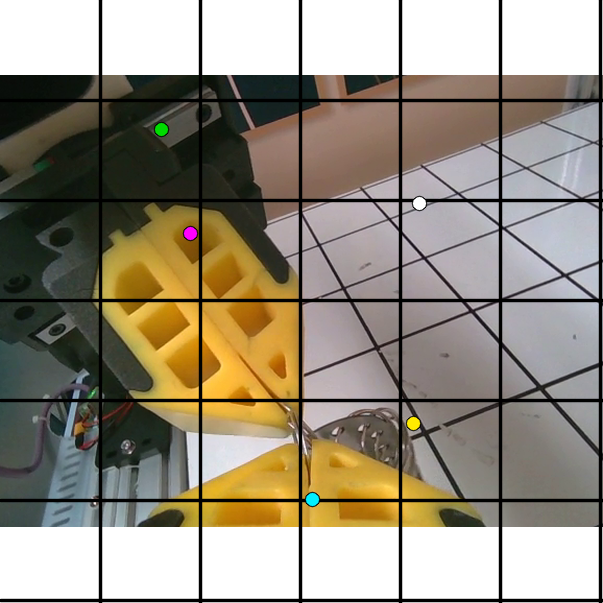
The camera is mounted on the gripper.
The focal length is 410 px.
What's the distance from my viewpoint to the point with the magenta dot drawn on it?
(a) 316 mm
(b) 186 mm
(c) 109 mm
c
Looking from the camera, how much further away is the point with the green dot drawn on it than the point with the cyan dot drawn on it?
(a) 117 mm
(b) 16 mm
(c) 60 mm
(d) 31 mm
c
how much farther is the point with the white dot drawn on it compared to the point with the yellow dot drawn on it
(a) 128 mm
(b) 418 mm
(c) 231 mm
c
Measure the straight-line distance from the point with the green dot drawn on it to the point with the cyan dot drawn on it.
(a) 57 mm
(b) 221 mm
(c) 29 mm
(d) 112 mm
d
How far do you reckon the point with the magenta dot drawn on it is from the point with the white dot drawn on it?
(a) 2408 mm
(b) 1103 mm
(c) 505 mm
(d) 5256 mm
c
